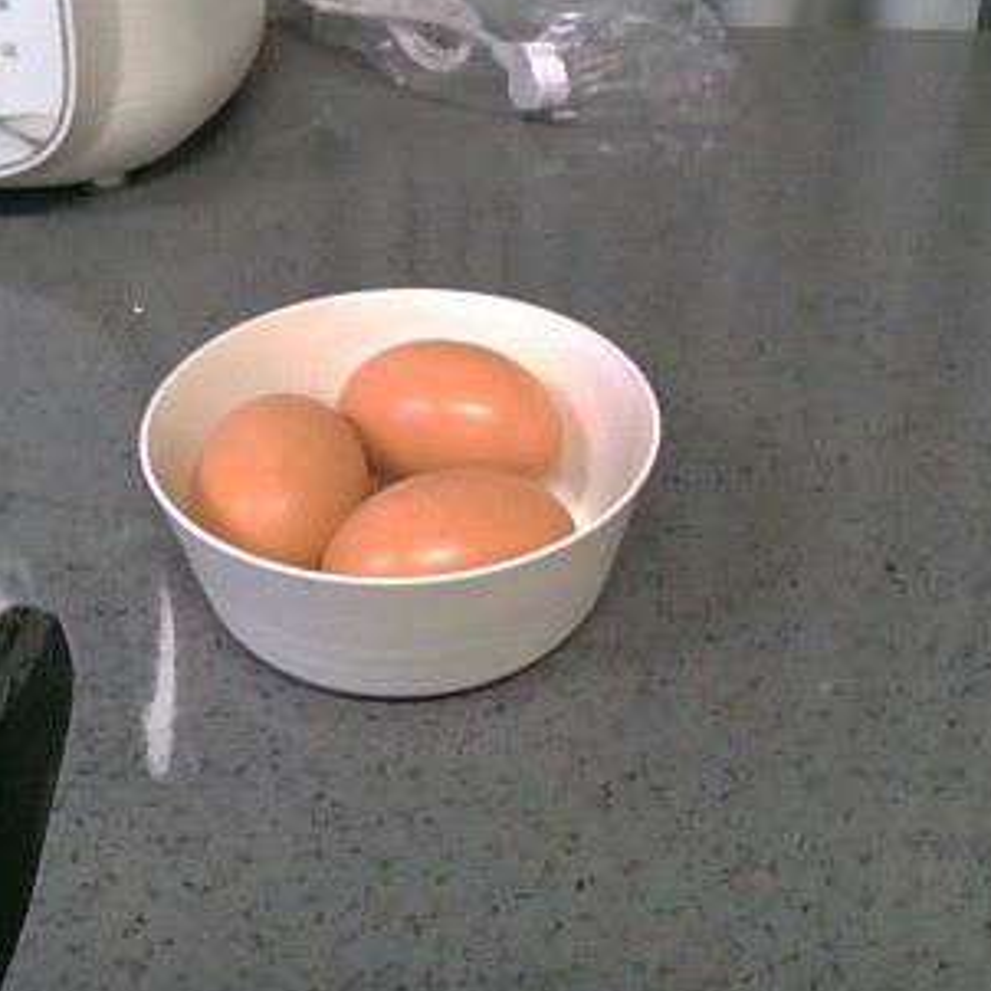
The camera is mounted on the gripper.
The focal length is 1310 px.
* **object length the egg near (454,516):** 5 centimetres.
